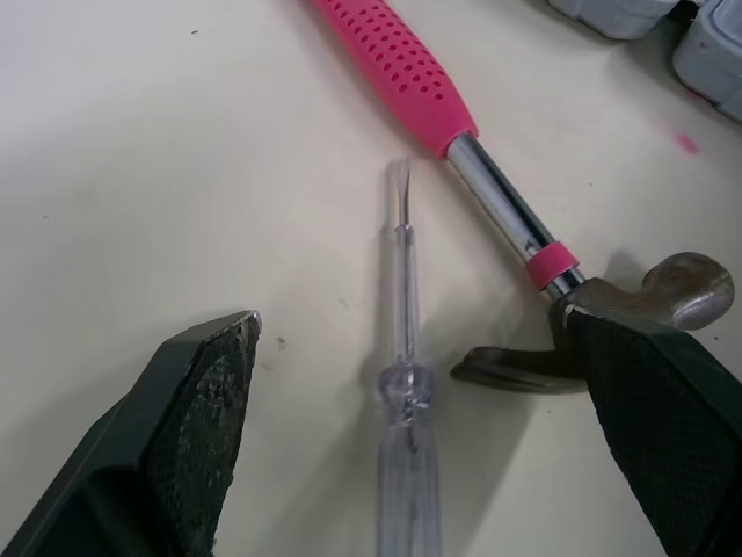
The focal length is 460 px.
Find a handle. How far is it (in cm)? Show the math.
Location: (408, 78)
Endpoints: (373, 84), (423, 46)
Size in pixels = √((423 - 373)² + (84 - 46)²) = 63 px
Physical size ≈ 1.9 cm
Depth = focal length · physical size / size in pixels = 460 · 1.9 / 63 = 13.9 cm
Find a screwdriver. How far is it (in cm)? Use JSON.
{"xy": [408, 519], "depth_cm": 8.9}
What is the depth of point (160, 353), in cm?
7.3
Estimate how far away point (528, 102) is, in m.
0.15
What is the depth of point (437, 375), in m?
0.11
